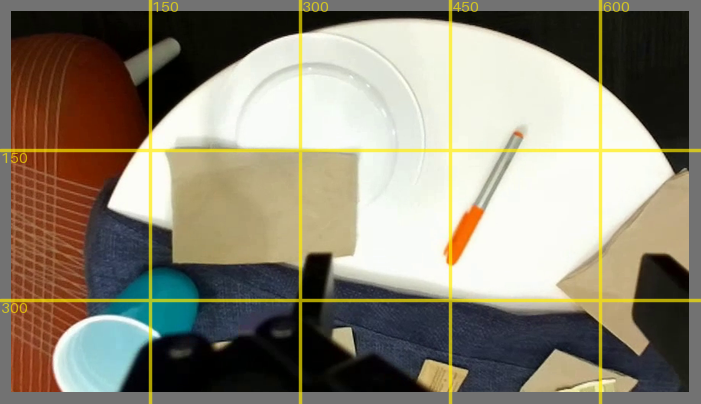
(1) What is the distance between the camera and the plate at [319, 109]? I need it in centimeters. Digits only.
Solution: 47.8
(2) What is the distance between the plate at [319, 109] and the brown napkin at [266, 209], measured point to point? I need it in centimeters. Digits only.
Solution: 10.1
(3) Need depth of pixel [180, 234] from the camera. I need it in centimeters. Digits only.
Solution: 51.0
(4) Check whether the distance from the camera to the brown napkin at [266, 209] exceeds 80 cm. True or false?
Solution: false
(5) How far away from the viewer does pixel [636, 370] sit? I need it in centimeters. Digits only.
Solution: 55.3
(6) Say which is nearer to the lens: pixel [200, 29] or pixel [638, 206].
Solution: pixel [638, 206]
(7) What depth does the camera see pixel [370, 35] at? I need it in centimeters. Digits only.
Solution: 46.0
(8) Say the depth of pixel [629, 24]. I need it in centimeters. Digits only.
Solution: 112.3
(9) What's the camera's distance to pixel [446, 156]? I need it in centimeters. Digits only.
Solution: 49.0
